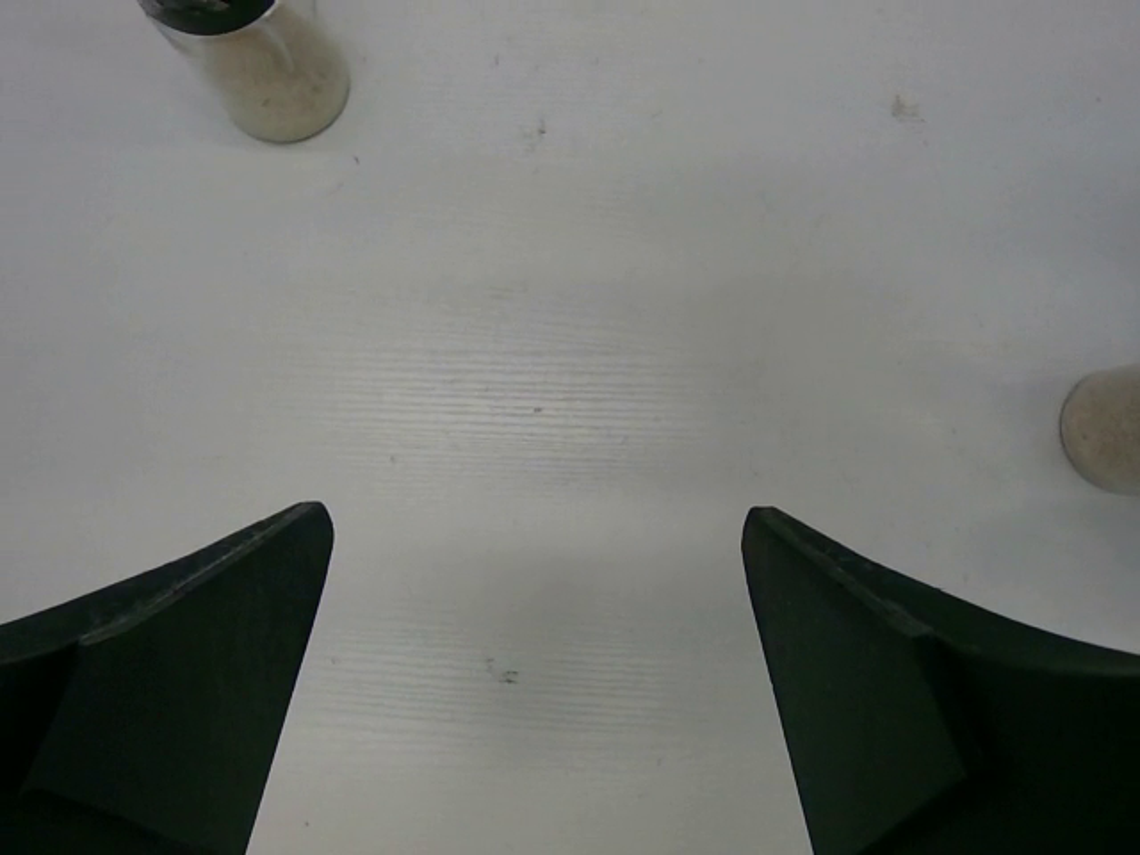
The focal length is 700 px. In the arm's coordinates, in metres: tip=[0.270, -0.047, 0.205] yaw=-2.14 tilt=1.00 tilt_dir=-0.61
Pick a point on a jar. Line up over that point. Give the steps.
Jar: at (1101, 408)
Spot straight below the gripper: (529, 518)
Error right in the image ≈ 0.280 m
Error up in the image ≈ 0.054 m
Image right, in the arm's axes = (cos(yaw), sin(yaw)) = (cos(-2.14), sin(-2.14)) = (-0.539, -0.842)
Image up, in the arm's axes = (-sin(yaw), cos(yaw)) = (0.842, -0.539)
Move = error right × image right + error up × image up = 0.280 × (-0.539, -0.842) + 0.054 × (0.842, -0.539) = (-0.105, -0.265) m
Target = tip + move = (0.270, -0.047) + (-0.105, -0.265) = (0.165, -0.312) m
Length of the move = √((-0.105)² + (-0.265)²) = 0.285 m
Lined up to begin with (within 0.02 m)? 0.285 ≥ 0.02, so no
